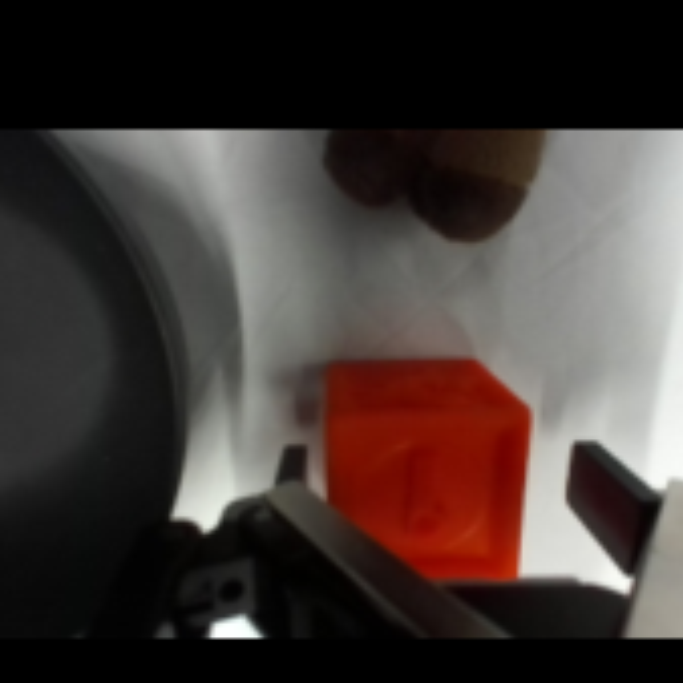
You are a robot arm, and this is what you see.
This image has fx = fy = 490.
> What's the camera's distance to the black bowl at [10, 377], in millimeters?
169 mm
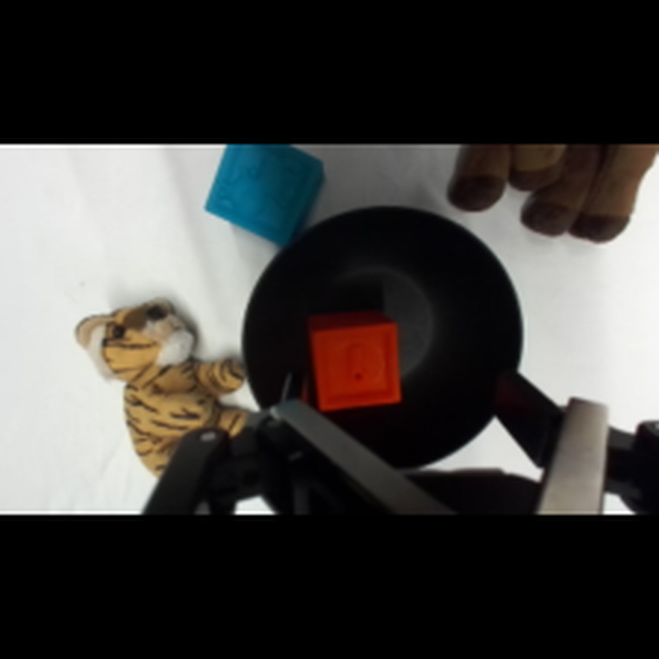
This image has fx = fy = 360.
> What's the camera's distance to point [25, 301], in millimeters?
288 mm
